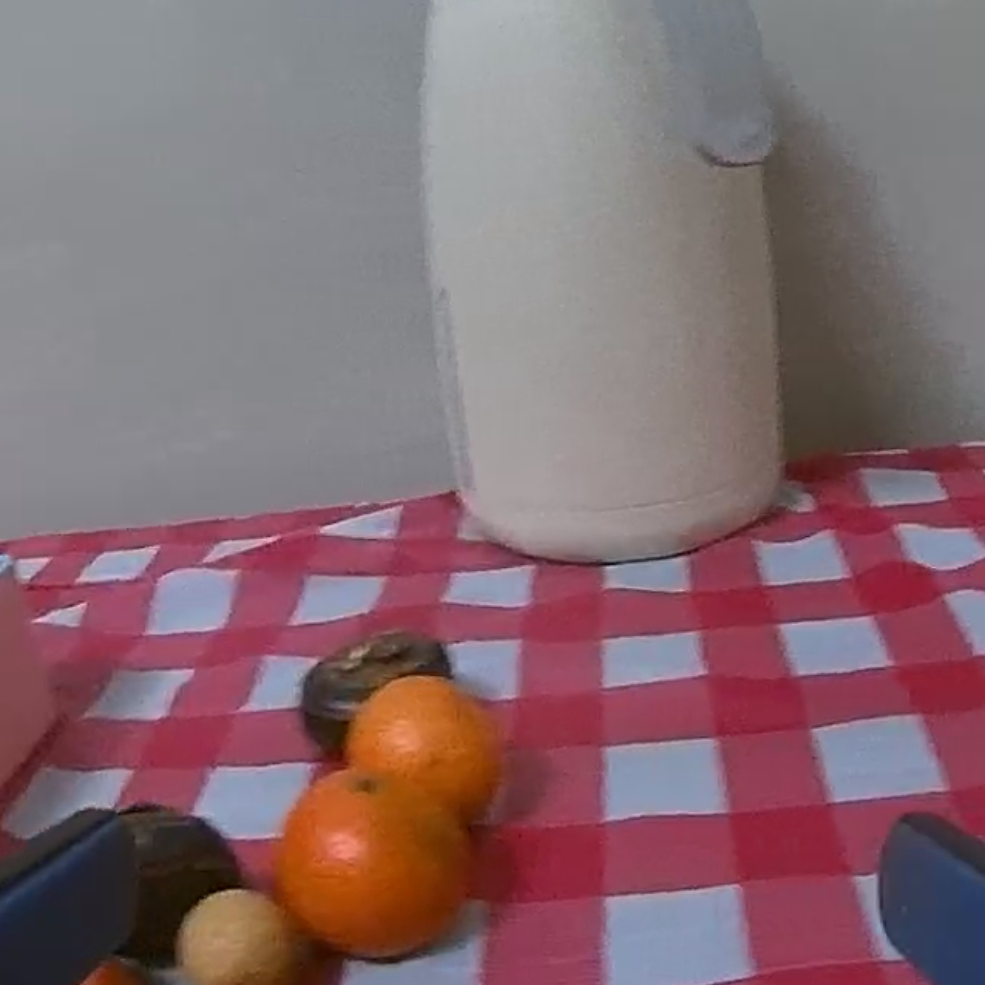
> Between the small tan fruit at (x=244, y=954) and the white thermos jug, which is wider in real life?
the white thermos jug
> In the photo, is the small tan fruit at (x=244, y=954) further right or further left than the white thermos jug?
left
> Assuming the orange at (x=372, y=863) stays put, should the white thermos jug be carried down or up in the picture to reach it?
down
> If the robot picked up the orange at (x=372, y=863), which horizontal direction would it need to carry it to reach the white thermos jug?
right
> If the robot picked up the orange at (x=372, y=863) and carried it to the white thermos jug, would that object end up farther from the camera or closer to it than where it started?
farther
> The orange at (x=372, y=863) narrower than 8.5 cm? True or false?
true
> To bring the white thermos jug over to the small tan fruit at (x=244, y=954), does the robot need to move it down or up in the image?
down
